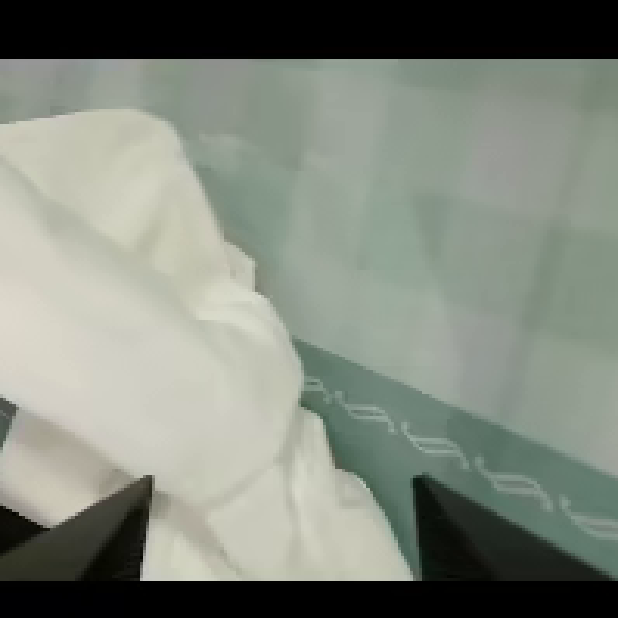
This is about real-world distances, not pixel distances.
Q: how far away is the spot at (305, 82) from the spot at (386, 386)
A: 14 cm.
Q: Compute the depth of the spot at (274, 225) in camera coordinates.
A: 34 cm.
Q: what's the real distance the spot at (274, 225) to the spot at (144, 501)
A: 19 cm.
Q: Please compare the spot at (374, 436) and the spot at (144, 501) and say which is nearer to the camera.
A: The spot at (144, 501).
